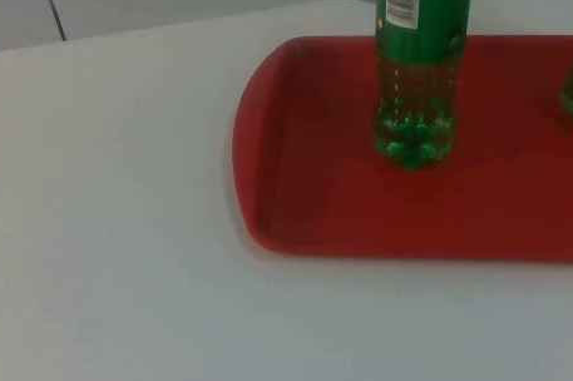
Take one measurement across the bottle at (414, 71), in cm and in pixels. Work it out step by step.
Physical size ≈ 5.4 cm
Edge pixels: (379, 71), (458, 73)
Size in the image = √((458 − 379)² + (73 − 71)²) = 79 px
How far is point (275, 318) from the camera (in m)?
0.497
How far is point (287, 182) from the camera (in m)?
0.573
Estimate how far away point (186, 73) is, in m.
0.676
